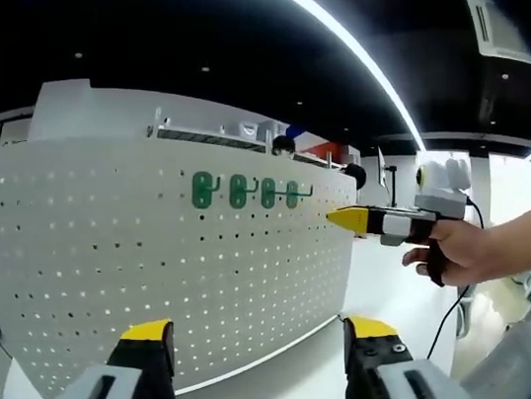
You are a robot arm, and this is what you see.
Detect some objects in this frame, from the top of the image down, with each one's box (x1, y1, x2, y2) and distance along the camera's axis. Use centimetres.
green hook: [191, 172, 221, 208], 24.2 cm
green hook: [230, 175, 260, 209], 27.3 cm
green hook: [262, 178, 314, 208], 30.5 cm

